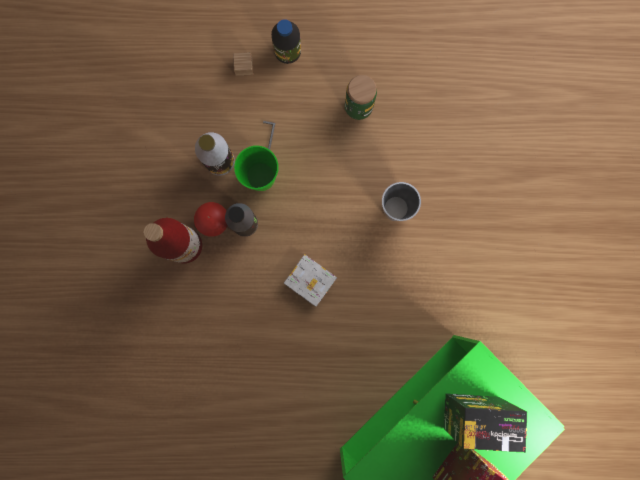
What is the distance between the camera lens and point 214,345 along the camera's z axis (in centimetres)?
156.2

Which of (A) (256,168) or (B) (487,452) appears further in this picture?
(A) (256,168)

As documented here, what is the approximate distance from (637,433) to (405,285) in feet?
1.86

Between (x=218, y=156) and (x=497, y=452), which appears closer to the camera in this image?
(x=497, y=452)

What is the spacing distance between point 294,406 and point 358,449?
158 mm

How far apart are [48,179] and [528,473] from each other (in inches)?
46.53

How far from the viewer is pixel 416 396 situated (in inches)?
60.84

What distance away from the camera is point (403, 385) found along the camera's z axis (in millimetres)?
1554

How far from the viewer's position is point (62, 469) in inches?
60.67

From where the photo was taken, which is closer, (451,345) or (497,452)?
(497,452)

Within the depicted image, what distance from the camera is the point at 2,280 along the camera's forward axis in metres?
1.57

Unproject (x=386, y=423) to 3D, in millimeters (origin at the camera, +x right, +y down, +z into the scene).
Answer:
(137, 379, 1541)

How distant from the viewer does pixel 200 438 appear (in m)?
1.55

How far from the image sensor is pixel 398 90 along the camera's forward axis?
63.29 inches

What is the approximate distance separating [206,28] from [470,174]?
652 millimetres

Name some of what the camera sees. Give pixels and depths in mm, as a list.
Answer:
- cup (256,168): 1590 mm
- jar (360,97): 1470 mm

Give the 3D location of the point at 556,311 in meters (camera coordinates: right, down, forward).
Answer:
(0.497, 0.150, 1.566)

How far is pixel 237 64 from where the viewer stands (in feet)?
5.17
